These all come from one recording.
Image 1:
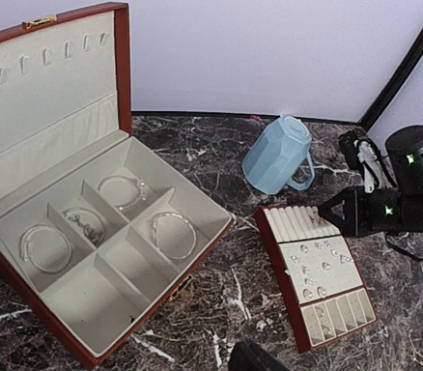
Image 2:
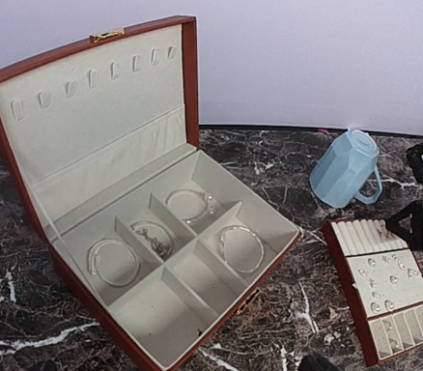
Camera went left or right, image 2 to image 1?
right
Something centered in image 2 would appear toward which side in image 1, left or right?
left
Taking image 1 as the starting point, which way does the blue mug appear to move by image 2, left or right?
right
